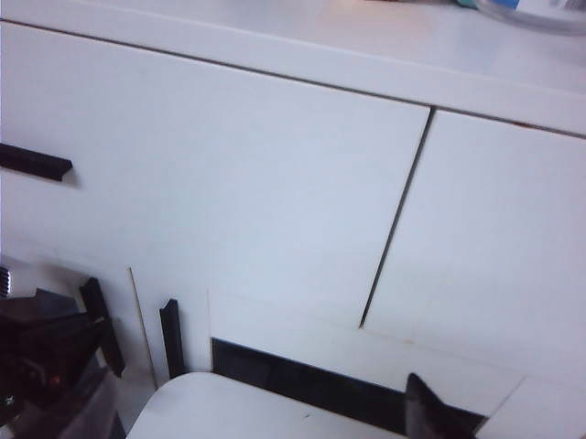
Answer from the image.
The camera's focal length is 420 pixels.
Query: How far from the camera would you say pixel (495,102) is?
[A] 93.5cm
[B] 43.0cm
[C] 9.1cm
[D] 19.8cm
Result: D
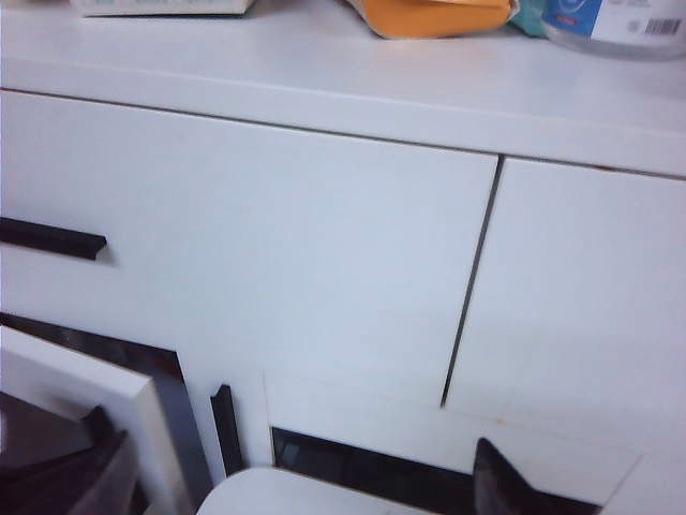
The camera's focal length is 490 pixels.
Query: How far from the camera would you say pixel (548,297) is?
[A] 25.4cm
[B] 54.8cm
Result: A
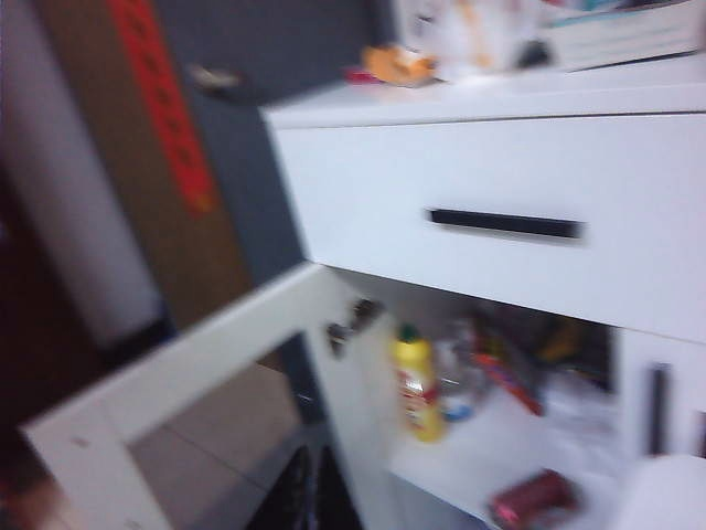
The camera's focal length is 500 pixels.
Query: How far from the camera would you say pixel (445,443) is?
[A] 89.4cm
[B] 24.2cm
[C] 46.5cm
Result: A
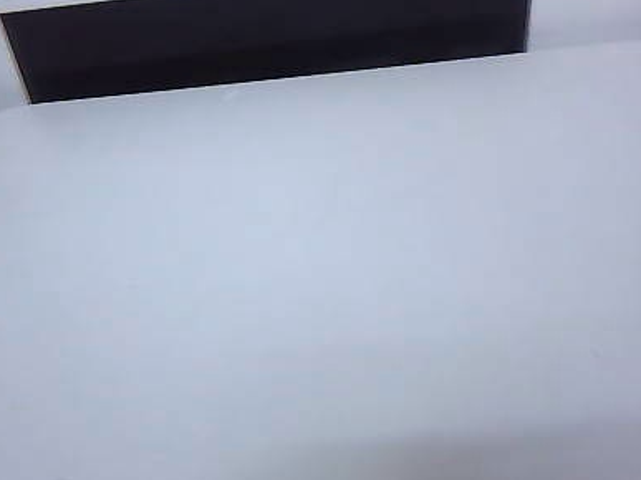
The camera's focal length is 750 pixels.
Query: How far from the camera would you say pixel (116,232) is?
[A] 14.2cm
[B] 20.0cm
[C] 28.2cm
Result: C
